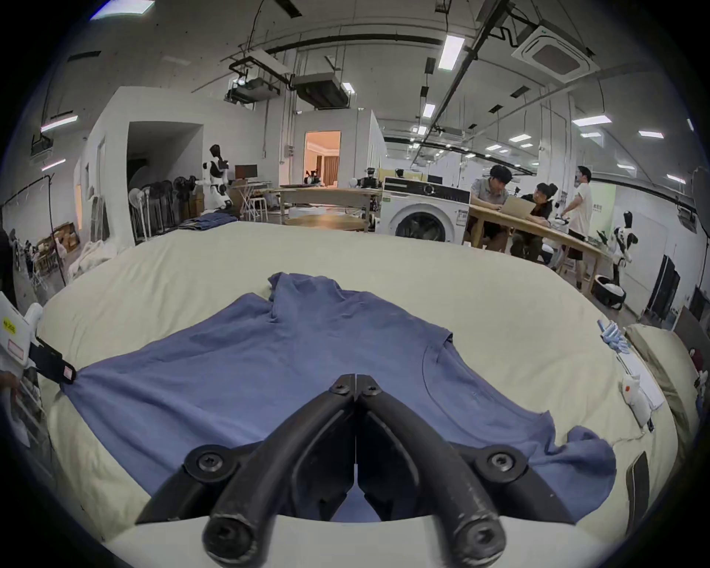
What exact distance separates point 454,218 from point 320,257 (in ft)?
3.476

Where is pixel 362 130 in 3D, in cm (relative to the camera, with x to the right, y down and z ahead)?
(23.2, -442.2, 500.5)

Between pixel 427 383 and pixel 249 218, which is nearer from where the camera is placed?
pixel 427 383

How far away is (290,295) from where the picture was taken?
1.152ft

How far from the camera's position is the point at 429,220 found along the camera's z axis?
130.3cm

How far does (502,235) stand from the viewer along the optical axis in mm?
1757

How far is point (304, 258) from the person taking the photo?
1.874 feet

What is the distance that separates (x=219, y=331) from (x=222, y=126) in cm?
588.5

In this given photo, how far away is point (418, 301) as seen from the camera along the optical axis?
1.333 ft

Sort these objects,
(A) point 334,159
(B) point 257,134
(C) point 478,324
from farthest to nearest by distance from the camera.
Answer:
(A) point 334,159, (B) point 257,134, (C) point 478,324

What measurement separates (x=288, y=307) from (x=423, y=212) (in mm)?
1201

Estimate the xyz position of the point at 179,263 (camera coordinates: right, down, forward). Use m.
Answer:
(-0.512, -0.060, 0.475)

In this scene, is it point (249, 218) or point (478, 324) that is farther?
point (249, 218)

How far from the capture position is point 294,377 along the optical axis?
0.739 ft

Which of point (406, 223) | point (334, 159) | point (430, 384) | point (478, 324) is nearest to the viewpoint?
point (430, 384)

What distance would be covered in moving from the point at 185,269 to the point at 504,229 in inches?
95.41

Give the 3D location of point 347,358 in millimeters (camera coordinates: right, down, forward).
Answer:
(-9, 96, 261)

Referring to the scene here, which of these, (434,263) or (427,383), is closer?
(427,383)

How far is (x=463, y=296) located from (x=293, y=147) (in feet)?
22.458

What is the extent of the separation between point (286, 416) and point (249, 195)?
16.515 feet

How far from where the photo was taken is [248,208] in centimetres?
393.4

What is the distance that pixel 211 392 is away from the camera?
18.4cm

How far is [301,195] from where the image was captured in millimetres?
1451
